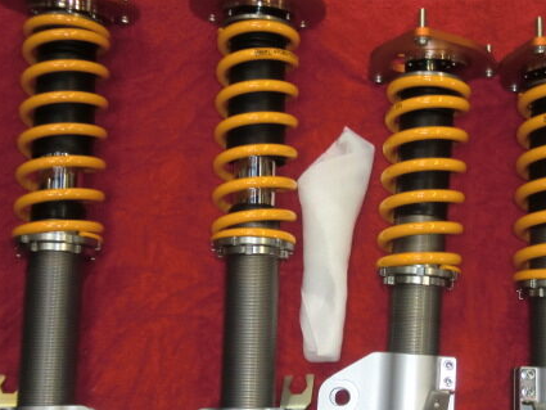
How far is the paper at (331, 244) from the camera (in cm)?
90.6
